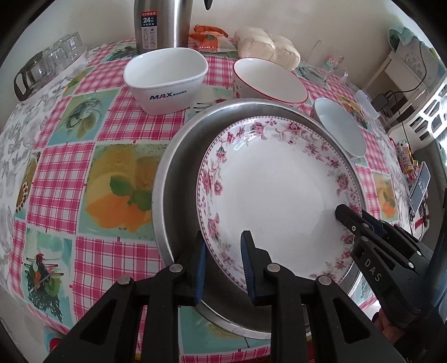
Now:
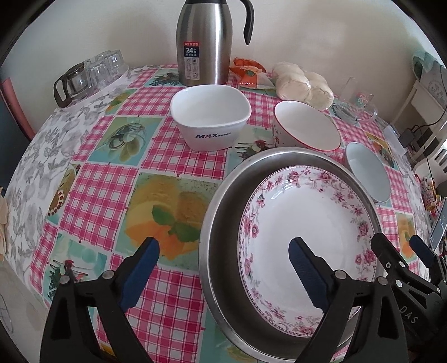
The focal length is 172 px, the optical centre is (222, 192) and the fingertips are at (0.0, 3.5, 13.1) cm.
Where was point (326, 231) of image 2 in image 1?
[301, 185]
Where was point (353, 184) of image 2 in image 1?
[326, 136]
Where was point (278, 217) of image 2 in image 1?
[245, 172]
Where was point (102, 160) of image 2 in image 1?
[60, 141]
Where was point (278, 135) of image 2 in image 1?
[238, 90]
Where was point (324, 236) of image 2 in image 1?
[299, 190]
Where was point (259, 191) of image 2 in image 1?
[217, 143]
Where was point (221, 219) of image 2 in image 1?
[177, 177]
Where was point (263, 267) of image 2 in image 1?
[233, 227]
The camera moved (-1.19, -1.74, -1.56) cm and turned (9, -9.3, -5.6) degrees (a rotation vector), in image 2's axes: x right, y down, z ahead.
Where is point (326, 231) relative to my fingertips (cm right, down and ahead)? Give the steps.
Same point in image 1: (301, 185)
Lens distortion: too large to triangulate
Depth ≈ 16.9 cm
Right of the camera ≈ 12.0 cm
Down from the camera ≈ 4.6 cm
Offset = (right, down, depth) - fingertips = (12.0, 4.6, 16.9) - (0.0, 3.5, 13.1) = (12.0, 1.1, 3.8) cm
Between the fingers? no
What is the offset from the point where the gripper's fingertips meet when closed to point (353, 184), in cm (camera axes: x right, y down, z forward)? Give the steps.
Same point in image 1: (326, 136)
Lens distortion: too large to triangulate
Depth ≈ 17.4 cm
Right of the camera ≈ 16.9 cm
Down from the camera ≈ -1.0 cm
Offset = (right, down, depth) - fingertips = (16.9, -1.0, 17.4) - (0.0, 3.5, 13.1) = (16.9, -4.5, 4.3) cm
Between the fingers? no
